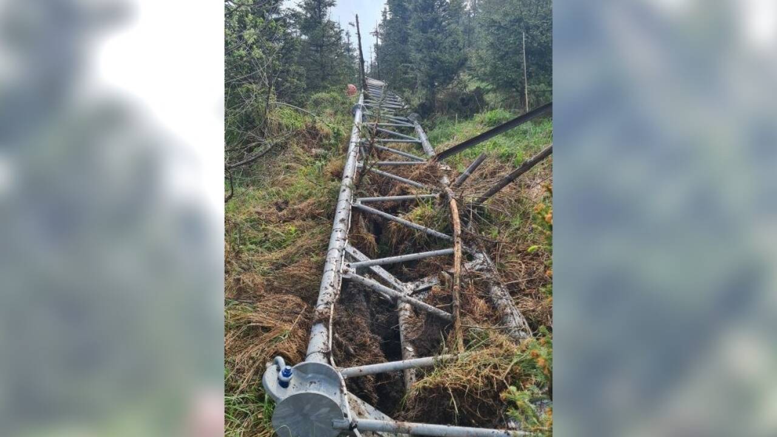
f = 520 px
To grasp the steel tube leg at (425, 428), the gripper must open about 0.05 m.
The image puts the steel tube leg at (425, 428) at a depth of 2.54 m.
